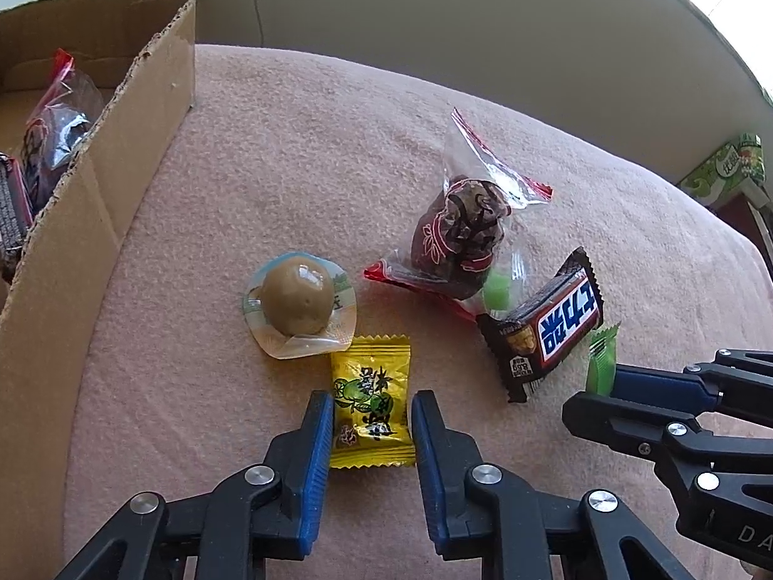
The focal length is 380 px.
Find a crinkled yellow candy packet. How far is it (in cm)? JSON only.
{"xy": [373, 404], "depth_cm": 11.9}
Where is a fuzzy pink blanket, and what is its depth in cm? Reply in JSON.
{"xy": [318, 138], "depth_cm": 17.4}
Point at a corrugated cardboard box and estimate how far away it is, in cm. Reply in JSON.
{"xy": [86, 238], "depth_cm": 9.1}
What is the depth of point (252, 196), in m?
0.15
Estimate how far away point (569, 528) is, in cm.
6.2
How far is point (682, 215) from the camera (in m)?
0.25
